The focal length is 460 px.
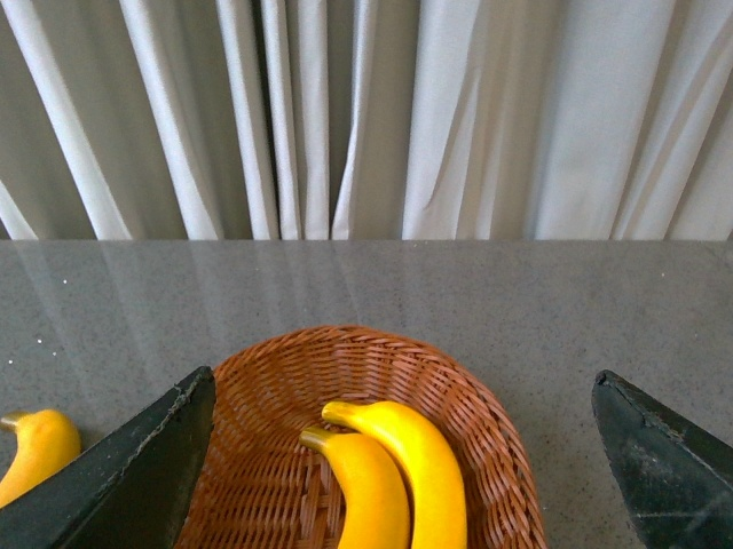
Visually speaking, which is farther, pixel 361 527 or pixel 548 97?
pixel 548 97

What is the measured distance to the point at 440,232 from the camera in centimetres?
64.7

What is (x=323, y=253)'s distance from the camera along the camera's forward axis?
0.63 m

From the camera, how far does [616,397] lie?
0.09 m

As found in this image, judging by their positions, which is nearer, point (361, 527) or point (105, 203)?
point (361, 527)

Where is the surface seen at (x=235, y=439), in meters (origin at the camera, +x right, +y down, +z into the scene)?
(-0.101, 0.123, 0.347)

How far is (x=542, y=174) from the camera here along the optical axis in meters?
0.60

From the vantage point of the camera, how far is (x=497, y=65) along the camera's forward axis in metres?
0.50

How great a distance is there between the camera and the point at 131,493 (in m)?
0.07

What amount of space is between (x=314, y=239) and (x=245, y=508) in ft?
1.37

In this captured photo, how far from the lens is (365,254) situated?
0.63 meters

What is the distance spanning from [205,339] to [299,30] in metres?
0.36

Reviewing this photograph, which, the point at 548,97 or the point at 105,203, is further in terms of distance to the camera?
the point at 105,203

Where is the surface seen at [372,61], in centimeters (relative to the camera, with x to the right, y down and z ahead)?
(0.7, -25.5, 52.9)

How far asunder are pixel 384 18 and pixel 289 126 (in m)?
0.17

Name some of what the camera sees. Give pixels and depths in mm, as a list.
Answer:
- banana basket (480, 435): 313 mm

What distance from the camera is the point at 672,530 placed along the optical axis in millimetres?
77

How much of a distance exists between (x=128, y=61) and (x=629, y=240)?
71.5cm
